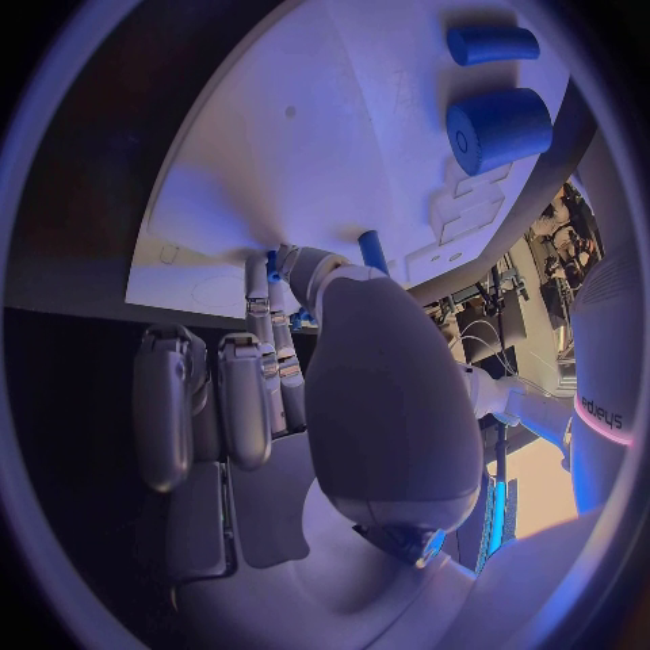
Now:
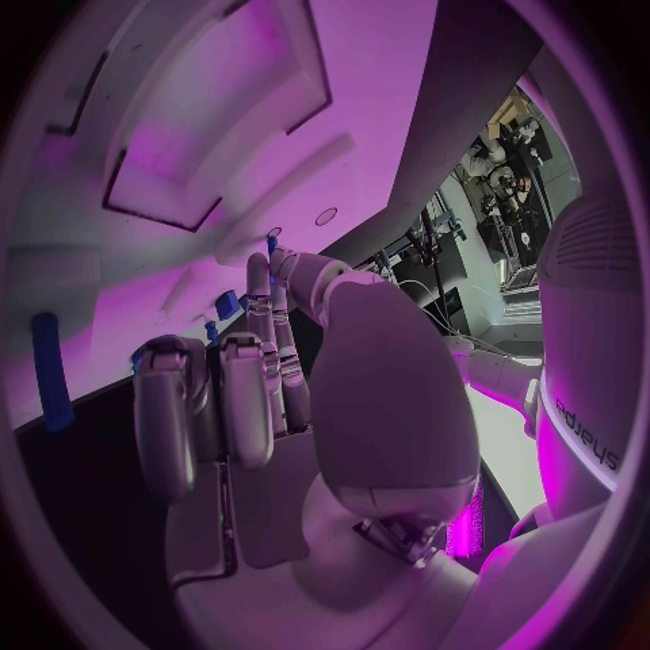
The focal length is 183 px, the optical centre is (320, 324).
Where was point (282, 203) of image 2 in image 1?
[449, 245]
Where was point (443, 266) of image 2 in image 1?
[505, 321]
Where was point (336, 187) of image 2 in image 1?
[467, 243]
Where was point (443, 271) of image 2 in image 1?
[505, 326]
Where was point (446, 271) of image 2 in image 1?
[507, 327]
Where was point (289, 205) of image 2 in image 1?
[450, 247]
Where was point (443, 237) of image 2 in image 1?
[507, 293]
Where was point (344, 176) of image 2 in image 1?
[472, 239]
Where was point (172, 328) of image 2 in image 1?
hidden
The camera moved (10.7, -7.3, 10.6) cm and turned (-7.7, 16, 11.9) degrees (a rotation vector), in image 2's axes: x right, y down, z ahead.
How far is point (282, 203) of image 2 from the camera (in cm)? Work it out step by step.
Same point in image 1: (449, 245)
Lens distortion: too large to triangulate
Estimated depth ≈ 10.0 cm
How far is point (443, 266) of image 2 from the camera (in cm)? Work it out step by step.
Same point in image 1: (505, 321)
Lens distortion: too large to triangulate
Estimated depth ≈ 125.9 cm
